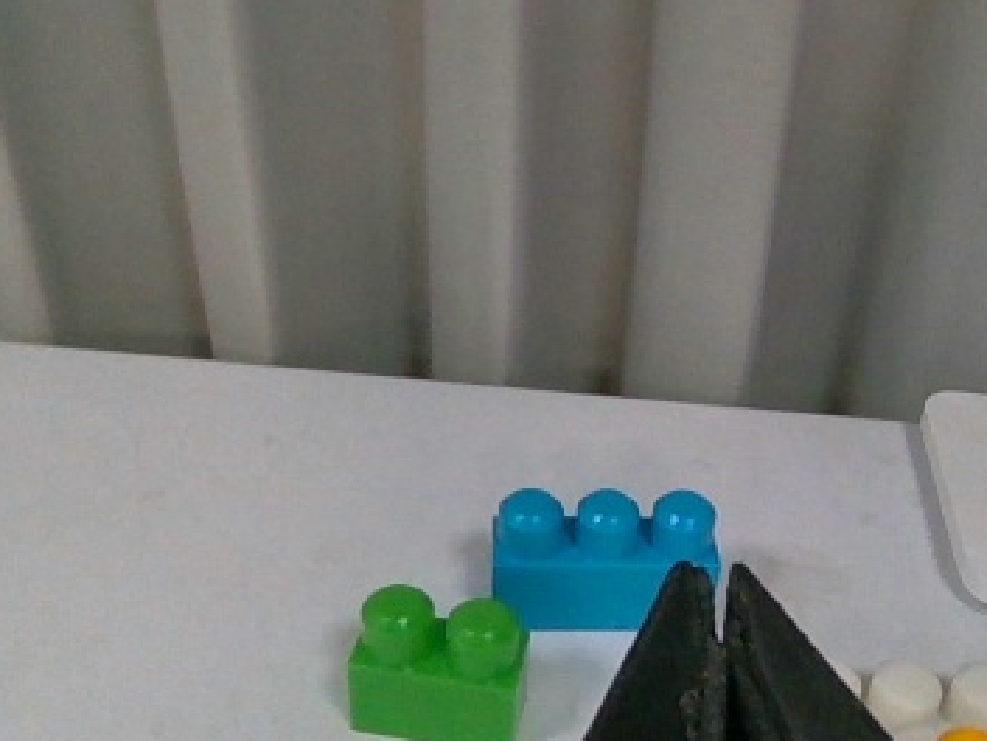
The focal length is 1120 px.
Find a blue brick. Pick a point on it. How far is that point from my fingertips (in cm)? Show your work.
Where the fingertips would meet: pixel (701, 596), depth ≈ 10.2 cm
Blue brick: pixel (587, 571), depth ≈ 46.6 cm
Forward = object depth − fingertip depth = 46.6 − 10.2 = 36.4 cm
Right of the fingertips ≈ -1.0 cm
Down from the fingertips ≈ 5.6 cm
Total distance = √(forward² + right² + down²) = √(36.4² + (-1.0)² + 5.6²) = 36.8 cm
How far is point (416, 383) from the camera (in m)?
0.653
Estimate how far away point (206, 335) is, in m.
0.724
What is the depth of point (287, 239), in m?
0.656
